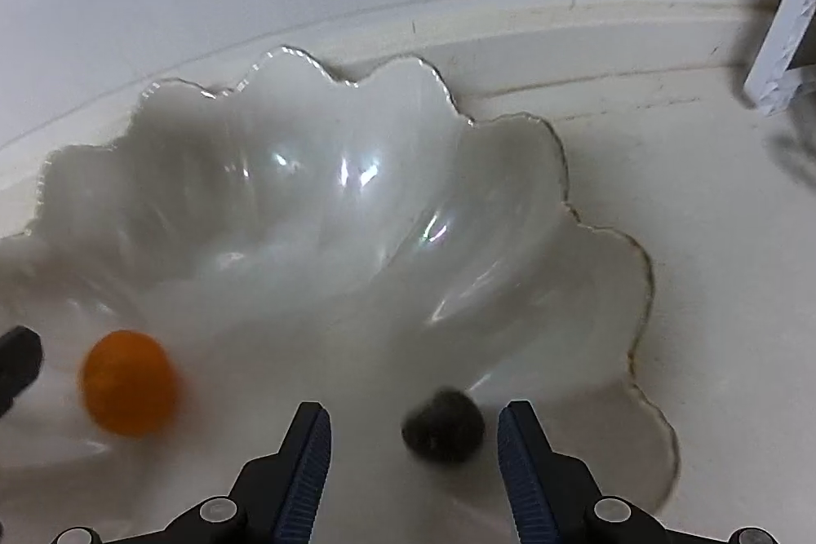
(1) To push the orange fruit @ <127, 375> away from the blueberry, which side of the orange fruit @ <127, 375> does my hand go on, left or right, from the camera's view?
Solution: Right.
(2) Explaining to a person looking back at the camera: is the blueberry on their right or left relative to the orange fruit @ <127, 375>?
Solution: Left.
